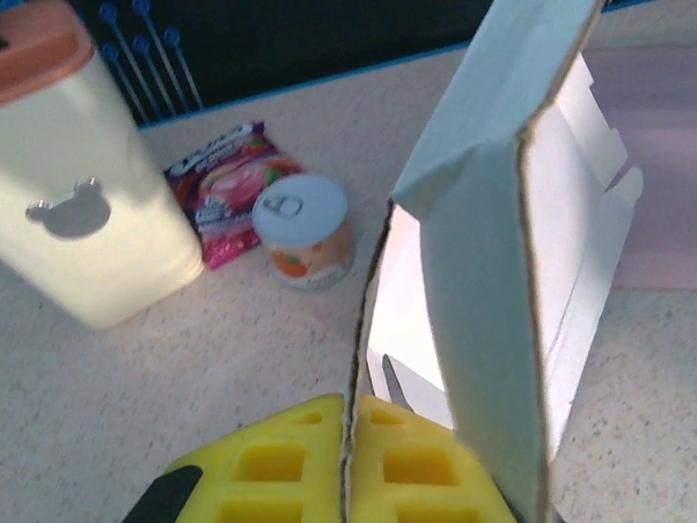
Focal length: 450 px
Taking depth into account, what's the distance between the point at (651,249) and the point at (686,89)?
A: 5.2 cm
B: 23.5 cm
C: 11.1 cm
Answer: B: 23.5 cm
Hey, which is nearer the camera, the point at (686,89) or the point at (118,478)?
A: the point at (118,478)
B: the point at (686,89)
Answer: A: the point at (118,478)
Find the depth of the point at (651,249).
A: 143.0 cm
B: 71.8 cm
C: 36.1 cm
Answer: C: 36.1 cm
